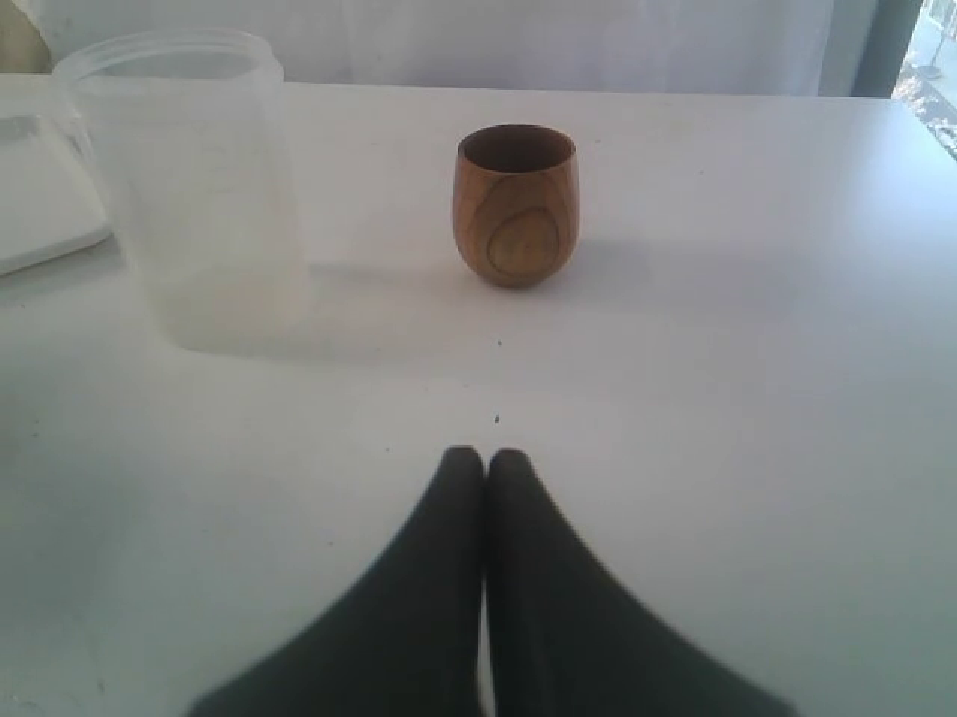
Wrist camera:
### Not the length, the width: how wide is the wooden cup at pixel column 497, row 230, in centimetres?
Looks like 7.5 cm.

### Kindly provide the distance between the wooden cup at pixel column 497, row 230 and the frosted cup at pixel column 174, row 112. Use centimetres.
They're about 18.4 cm apart.

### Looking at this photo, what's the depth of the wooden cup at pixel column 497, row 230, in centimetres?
That's 43.3 cm.

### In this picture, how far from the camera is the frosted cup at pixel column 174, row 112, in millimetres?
That's 326 mm.

